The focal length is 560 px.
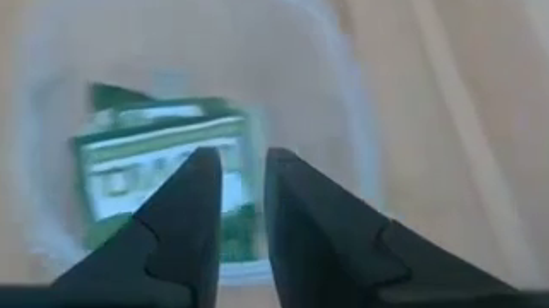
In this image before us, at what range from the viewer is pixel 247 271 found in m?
0.170

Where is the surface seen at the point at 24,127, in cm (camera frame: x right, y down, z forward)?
(-8.1, -0.8, 17.1)

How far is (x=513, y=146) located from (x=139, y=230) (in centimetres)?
19.3

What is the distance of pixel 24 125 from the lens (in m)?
0.172

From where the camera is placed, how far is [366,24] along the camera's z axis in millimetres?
236

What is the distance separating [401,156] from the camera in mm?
213

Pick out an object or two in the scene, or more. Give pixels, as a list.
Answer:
- clear bin [185, 113]

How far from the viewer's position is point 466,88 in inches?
9.33

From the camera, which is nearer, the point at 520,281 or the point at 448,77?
the point at 520,281

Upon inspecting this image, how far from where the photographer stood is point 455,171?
8.57 inches

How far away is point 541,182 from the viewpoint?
228mm

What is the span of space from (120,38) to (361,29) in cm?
9.9

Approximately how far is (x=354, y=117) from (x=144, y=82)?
0.260ft

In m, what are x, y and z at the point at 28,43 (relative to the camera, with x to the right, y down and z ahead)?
(-0.087, -0.038, 0.183)

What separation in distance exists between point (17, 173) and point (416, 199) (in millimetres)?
135

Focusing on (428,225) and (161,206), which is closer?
(161,206)

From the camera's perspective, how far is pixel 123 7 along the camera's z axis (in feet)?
0.663

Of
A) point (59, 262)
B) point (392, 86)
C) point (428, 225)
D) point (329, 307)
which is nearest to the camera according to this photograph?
point (329, 307)
